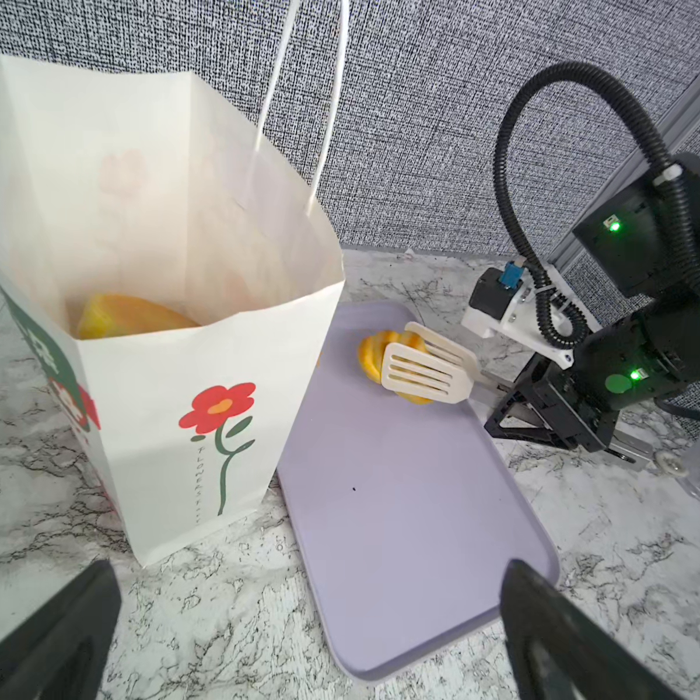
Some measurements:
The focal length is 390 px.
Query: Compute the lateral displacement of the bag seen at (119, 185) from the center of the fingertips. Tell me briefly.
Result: Probably 5.2 in to the left.
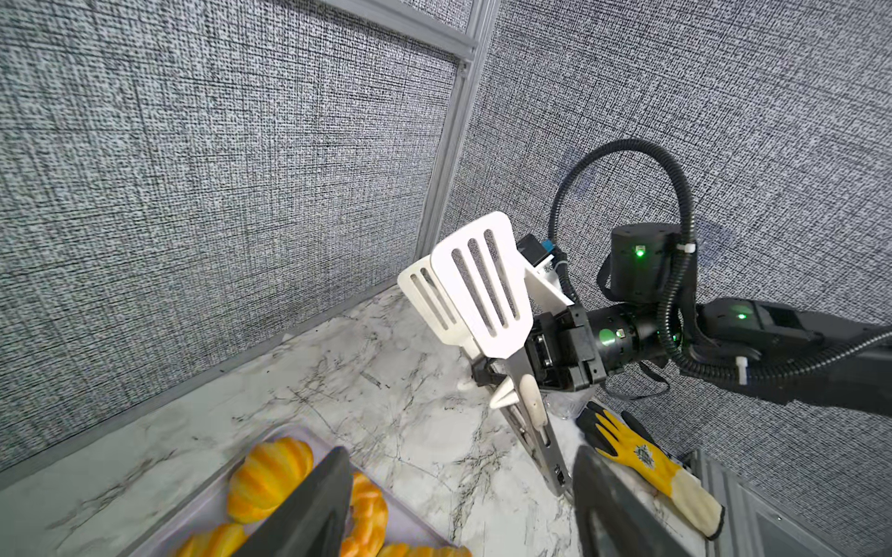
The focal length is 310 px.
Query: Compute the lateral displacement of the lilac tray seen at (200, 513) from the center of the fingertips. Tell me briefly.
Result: Probably 10.6 in to the left.
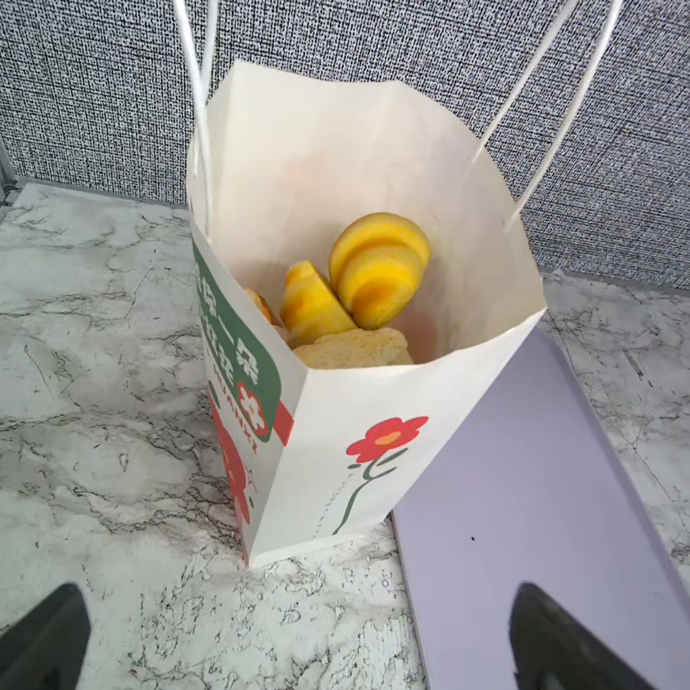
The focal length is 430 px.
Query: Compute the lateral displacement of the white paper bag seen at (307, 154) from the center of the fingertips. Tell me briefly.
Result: Probably 0.5 in to the right.
